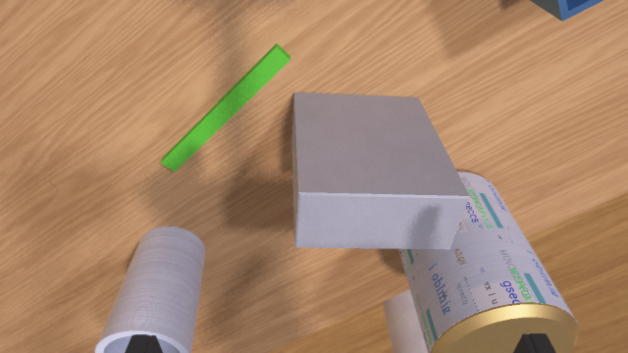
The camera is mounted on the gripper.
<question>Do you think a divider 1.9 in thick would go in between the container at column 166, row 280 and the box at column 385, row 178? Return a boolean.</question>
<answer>True</answer>
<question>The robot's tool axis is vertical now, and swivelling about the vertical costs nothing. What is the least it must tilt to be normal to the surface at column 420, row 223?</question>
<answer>0°.</answer>
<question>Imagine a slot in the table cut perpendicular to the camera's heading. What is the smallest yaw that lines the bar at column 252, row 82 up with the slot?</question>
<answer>44°.</answer>
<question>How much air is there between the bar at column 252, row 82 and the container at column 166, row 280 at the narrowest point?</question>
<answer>2.0 in.</answer>
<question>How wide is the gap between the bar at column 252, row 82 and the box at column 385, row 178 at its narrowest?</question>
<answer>0.6 in.</answer>
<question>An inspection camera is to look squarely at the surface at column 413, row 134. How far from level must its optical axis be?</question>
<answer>0°.</answer>
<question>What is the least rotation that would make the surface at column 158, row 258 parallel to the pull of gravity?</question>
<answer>2°.</answer>
